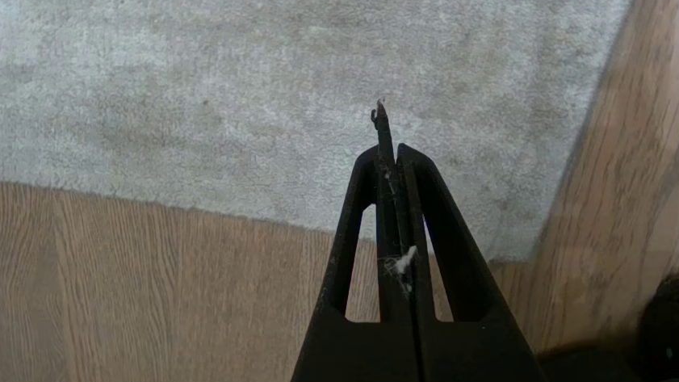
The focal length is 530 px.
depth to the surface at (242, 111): 476 mm
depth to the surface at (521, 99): 457 mm
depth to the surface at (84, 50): 460 mm
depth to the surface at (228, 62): 459 mm
